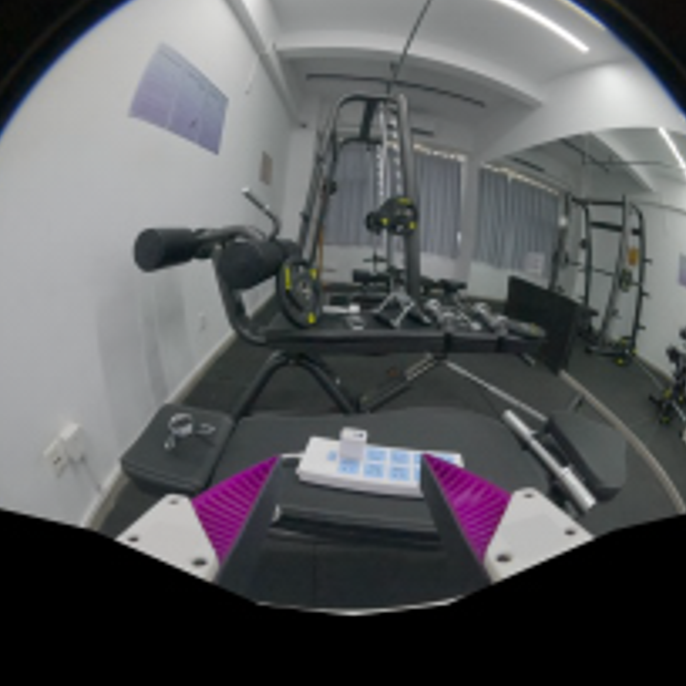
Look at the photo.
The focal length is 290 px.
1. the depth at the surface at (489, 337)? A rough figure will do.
around 106 centimeters
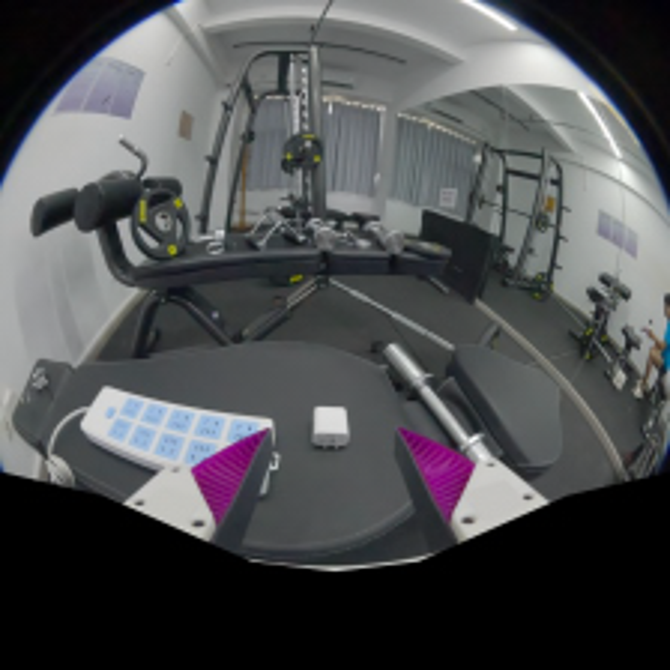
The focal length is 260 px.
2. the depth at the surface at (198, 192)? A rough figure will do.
around 283 centimeters
